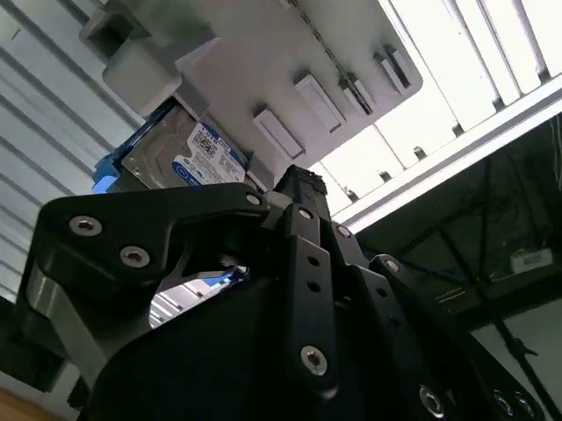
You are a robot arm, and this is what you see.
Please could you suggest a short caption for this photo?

Robot gripper near a hard drive

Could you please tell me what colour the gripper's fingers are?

Black

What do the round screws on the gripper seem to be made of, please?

They seem to be made of metal.

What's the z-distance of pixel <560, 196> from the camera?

128.4 cm

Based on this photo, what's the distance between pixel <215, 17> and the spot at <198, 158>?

11.8 cm

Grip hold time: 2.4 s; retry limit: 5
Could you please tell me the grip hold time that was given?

The grip hold time given is 2.4 s.

